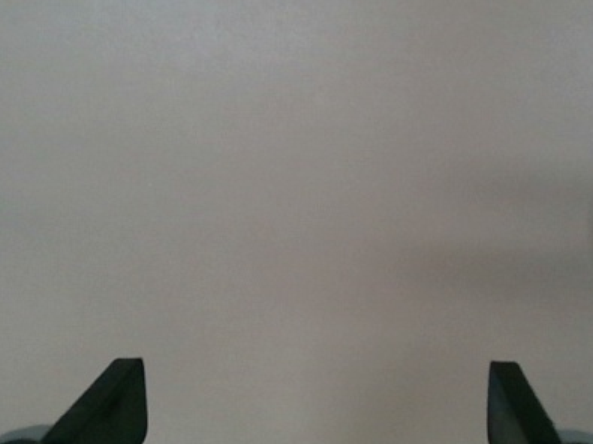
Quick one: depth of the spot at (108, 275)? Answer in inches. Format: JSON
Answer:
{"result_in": 26.9}
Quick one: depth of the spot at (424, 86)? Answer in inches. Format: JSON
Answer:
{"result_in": 23.1}
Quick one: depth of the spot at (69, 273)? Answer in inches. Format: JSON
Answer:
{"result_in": 27.1}
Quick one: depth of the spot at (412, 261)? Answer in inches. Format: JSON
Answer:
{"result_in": 24.8}
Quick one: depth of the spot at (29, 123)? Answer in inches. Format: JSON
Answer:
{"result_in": 25.8}
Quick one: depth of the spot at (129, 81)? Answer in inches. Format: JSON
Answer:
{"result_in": 24.7}
